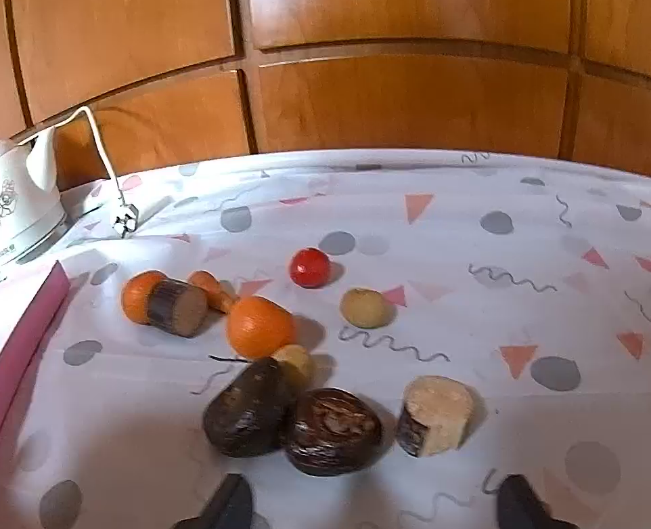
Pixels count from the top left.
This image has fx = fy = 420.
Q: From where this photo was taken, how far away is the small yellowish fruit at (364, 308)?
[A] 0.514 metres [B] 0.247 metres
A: [B]
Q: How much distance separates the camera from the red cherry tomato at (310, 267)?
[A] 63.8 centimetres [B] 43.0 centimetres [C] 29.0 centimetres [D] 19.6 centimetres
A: [C]
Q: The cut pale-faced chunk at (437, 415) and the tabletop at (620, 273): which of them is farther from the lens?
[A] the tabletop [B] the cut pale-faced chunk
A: [A]
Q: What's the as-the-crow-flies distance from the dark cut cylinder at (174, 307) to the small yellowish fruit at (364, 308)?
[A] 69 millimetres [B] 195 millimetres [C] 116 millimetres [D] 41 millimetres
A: [C]
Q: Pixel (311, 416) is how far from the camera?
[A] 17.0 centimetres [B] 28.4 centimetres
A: [A]
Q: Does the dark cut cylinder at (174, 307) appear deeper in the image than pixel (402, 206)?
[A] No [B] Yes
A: [A]
